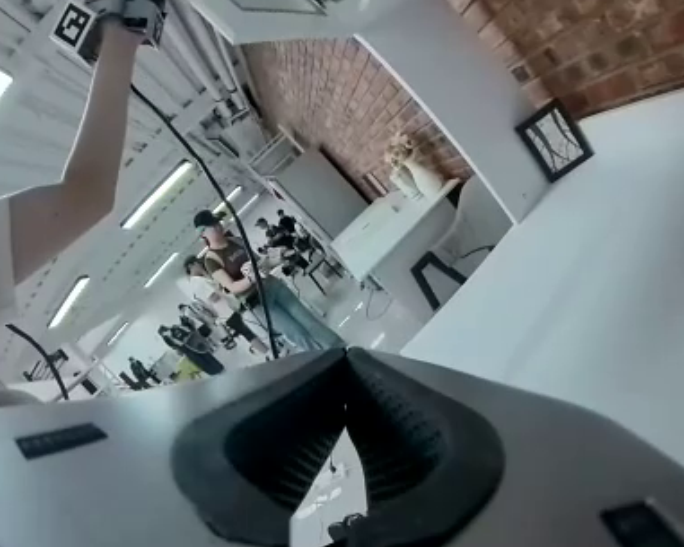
Query: Pick the nearer of the surface at [424, 262] and the surface at [295, 146].
A) the surface at [424, 262]
B) the surface at [295, 146]
Result: A) the surface at [424, 262]
Query: Which sits closer to the camera, the surface at [214, 95] or the surface at [325, 298], in this frame?
A) the surface at [325, 298]
B) the surface at [214, 95]
Result: B) the surface at [214, 95]
Query: How far is the surface at [568, 348] from me, looking through this camera?
A) 10.8 in
B) 17.7 in
Result: A) 10.8 in
Query: If I'm looking through this camera, how far away is the surface at [420, 187]?
A) 298.5 in
B) 83.8 in
C) 44.4 in
D) 158.2 in
Result: C) 44.4 in
